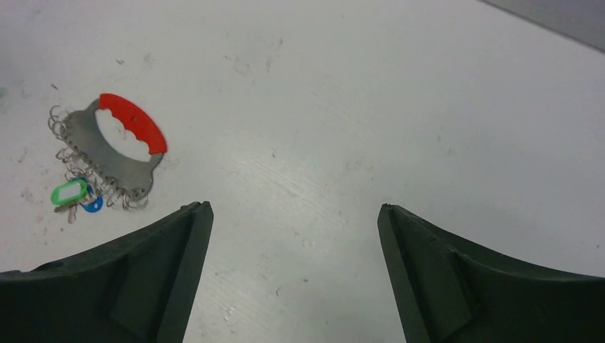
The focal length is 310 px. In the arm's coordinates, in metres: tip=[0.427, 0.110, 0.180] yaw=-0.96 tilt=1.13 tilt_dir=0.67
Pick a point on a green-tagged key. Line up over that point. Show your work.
Green-tagged key: pixel (70, 192)
Where the gripper would land: (317, 230)
Error right in the image ≈ -0.284 m
Error up in the image ≈ 0.045 m
Image right, in the arm's axes = (cos(yaw), sin(yaw)) = (cos(-0.96), sin(-0.96)) = (0.574, -0.819)
Image up, in the arm's axes = (-sin(yaw), cos(yaw)) = (0.819, 0.574)
Move = error right × image right + error up × image up = -0.284 × (0.574, -0.819) + 0.045 × (0.819, 0.574) = (-0.126, 0.258) m
Goal = tip + move = (0.427, 0.110) + (-0.126, 0.258) = (0.301, 0.368) m
Distance to move = √((-0.126)² + 0.258²) = 0.287 m
Lined up already (within 0.02 m)? 0.287 ≥ 0.02, so no
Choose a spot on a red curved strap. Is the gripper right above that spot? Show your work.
Red curved strap: pixel (137, 123)
Where the gripper would land: (317, 230)
Error right in the image ≈ -0.210 m
Error up in the image ≈ 0.127 m
Image right, in the arm's axes = (cos(yaw), sin(yaw)) = (cos(-0.96), sin(-0.96)) = (0.574, -0.819)
Image up, in the arm's axes = (-sin(yaw), cos(yaw)) = (0.819, 0.574)
Move = error right × image right + error up × image up = -0.210 × (0.574, -0.819) + 0.127 × (0.819, 0.574) = (-0.017, 0.245) m
Goal = tip + move = (0.427, 0.110) + (-0.017, 0.245) = (0.410, 0.355) m
Distance to move = √((-0.017)² + 0.245²) = 0.246 m
Lined up (within 0.02 m)? 0.246 ≥ 0.02, so no
